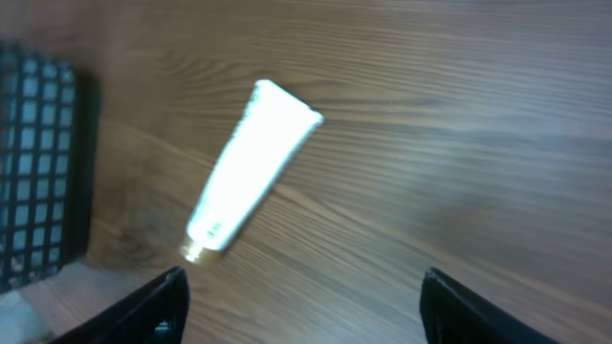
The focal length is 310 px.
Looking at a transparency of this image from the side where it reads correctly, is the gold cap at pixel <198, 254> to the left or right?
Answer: left
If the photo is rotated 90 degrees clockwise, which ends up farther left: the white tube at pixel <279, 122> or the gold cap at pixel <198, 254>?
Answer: the gold cap
